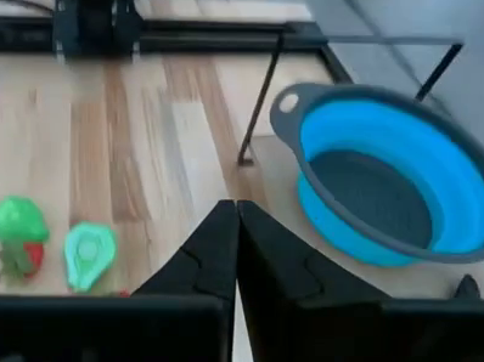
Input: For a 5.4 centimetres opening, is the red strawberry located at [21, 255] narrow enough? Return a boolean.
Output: true
